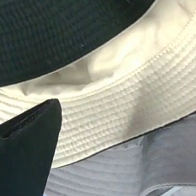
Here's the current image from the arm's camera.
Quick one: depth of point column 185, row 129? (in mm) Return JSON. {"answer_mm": 220}
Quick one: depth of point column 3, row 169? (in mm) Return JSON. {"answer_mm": 103}
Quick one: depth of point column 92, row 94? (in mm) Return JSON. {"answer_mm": 278}
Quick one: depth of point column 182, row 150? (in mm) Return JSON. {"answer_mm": 210}
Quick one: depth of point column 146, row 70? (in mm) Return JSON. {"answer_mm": 256}
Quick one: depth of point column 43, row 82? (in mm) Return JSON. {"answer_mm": 309}
